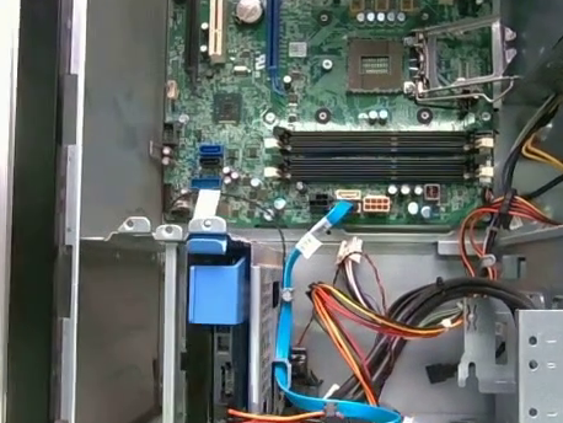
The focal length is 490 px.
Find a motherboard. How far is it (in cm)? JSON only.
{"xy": [331, 73], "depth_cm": 36.0}
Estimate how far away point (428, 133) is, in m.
0.349
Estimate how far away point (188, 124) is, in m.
0.364
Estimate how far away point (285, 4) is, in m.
0.364
